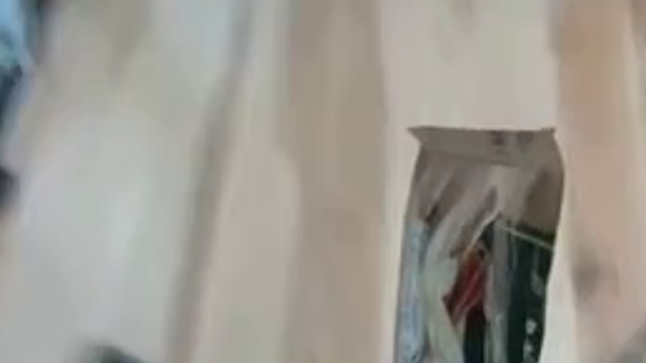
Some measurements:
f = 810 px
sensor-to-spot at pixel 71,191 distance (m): 0.47
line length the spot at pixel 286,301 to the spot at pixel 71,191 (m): 0.15
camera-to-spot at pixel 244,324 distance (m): 0.39
